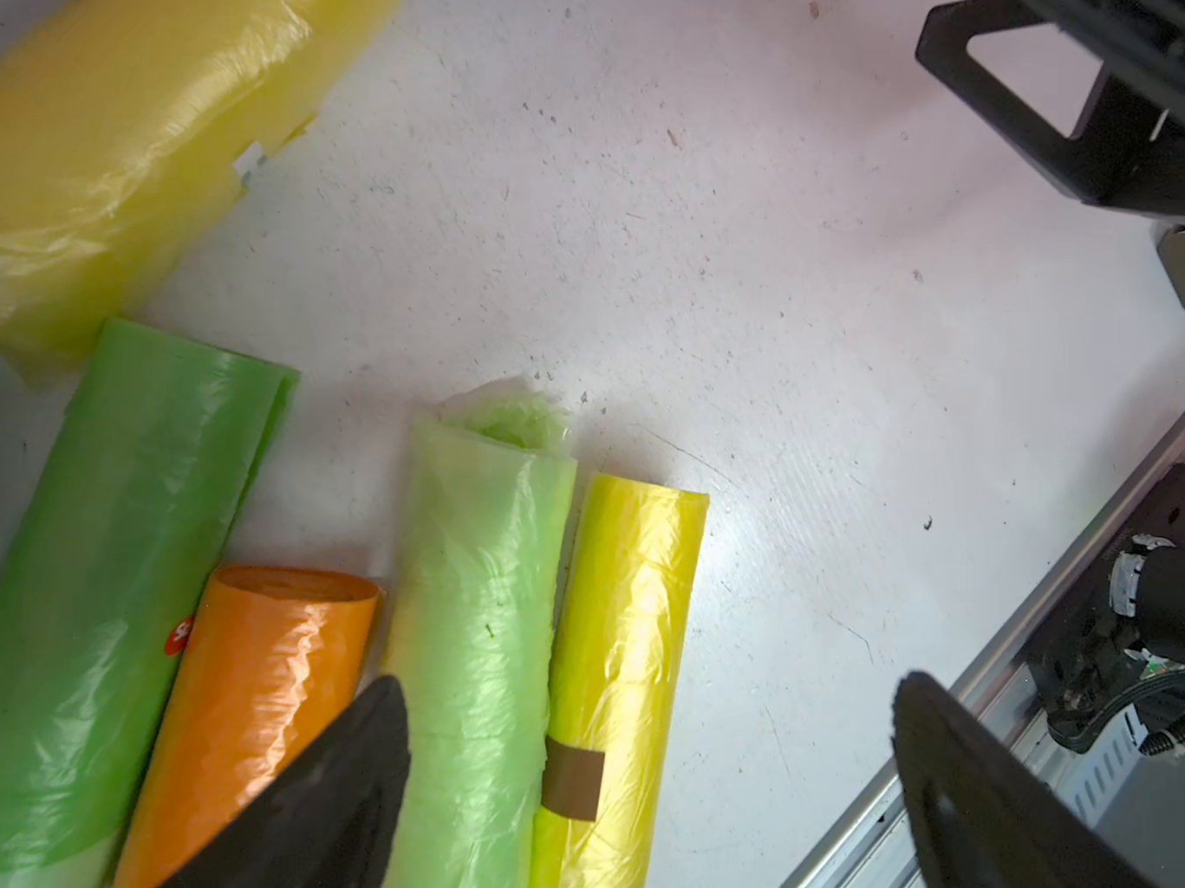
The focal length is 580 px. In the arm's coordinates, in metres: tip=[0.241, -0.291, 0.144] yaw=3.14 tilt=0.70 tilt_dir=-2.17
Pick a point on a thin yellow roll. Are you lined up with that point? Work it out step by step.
Thin yellow roll: pixel (619, 591)
Going straight down, the gripper lands at: (526, 598)
Gap right in the image ≈ 0.033 m
Gap up in the image ≈ -0.003 m
Image right, in the arm's axes = (cos(yaw), sin(yaw)) = (cos(3.14), sin(3.14)) = (-1.000, 0.002)
Image up, in the arm's axes = (-sin(yaw), cos(yaw)) = (-0.002, -1.000)
Move = gap right · image right + gap up · image up = 0.033 · (-1.000, 0.002) + (-0.003) · (-0.002, -1.000) = (-0.033, 0.003) m
Goal = tip + move = (0.241, -0.291) + (-0.033, 0.003) = (0.208, -0.288) m
Distance to move = √((-0.033)² + 0.003²) = 0.033 m
Lined up (within 0.02 m)? 0.033 ≥ 0.02, so no
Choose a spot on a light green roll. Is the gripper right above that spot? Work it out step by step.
Light green roll: pixel (476, 611)
Going straight down, the gripper lands at: (526, 598)
Gap right in the image ≈ -0.014 m
Gap up in the image ≈ -0.001 m
Image right, in the arm's axes = (cos(yaw), sin(yaw)) = (cos(3.14), sin(3.14)) = (-1.000, 0.002)
Image up, in the arm's axes = (-sin(yaw), cos(yaw)) = (-0.002, -1.000)
Move = gap right · image right + gap up · image up = -0.014 · (-1.000, 0.002) + (-0.001) · (-0.002, -1.000) = (0.014, 0.001) m
Goal = tip + move = (0.241, -0.291) + (0.014, 0.001) = (0.255, -0.290) m
Distance to move = √(0.014² + 0.001²) = 0.014 m
Lined up (within 0.02 m)? 0.014 < 0.02, so yes
